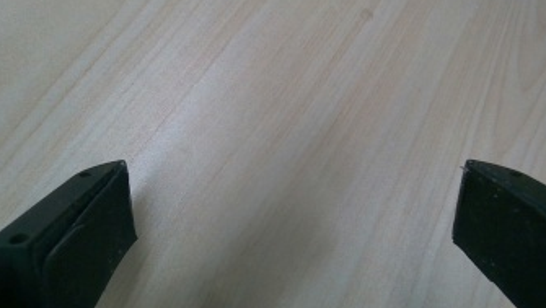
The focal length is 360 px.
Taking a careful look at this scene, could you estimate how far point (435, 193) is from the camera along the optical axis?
0.465 ft

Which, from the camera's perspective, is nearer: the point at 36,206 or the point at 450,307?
the point at 36,206

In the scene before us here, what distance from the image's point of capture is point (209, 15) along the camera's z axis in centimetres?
13.8

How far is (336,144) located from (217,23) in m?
0.066

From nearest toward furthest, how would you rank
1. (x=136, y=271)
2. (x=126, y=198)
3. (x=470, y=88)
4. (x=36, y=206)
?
(x=36, y=206) → (x=126, y=198) → (x=136, y=271) → (x=470, y=88)

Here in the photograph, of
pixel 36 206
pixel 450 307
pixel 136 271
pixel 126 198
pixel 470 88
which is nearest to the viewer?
pixel 36 206

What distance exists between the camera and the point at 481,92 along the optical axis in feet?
0.532

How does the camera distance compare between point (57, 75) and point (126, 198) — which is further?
point (57, 75)

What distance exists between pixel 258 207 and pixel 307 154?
28mm

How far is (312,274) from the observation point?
121mm

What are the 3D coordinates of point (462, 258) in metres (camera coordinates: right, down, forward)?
(0.072, 0.040, 0.137)

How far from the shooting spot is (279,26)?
144 millimetres

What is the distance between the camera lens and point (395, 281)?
0.420ft

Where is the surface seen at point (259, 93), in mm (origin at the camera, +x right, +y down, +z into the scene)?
(-5, -23, 134)

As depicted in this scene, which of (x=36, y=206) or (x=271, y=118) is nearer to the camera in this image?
(x=36, y=206)

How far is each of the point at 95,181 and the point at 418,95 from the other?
0.428ft

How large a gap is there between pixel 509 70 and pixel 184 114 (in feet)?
0.498

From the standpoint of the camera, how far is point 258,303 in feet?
0.374

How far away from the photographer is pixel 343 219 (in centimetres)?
12.9

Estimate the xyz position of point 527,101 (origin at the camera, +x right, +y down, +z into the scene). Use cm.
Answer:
(11.7, -2.4, 16.8)

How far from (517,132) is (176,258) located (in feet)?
0.504

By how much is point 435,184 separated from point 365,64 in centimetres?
5.7

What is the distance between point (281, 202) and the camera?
0.409 ft
